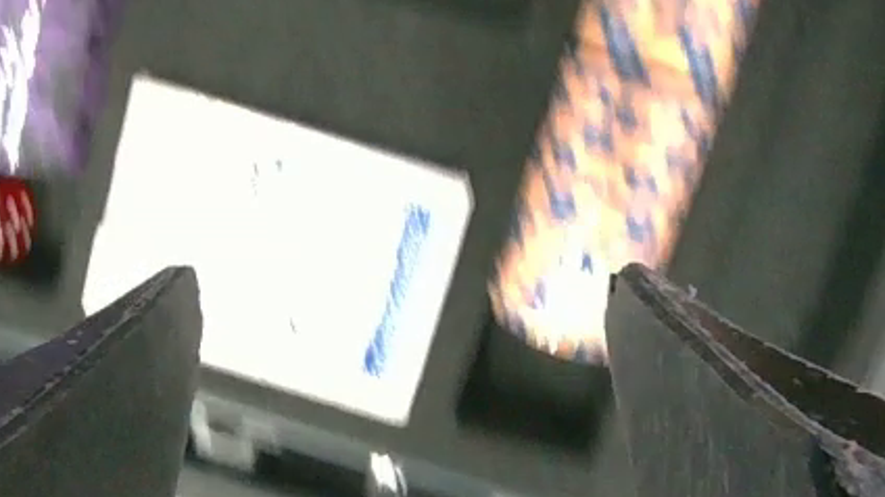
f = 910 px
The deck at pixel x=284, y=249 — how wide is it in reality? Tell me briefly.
It's about 3.7 inches across.
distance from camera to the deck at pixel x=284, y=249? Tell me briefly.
9.3 inches.
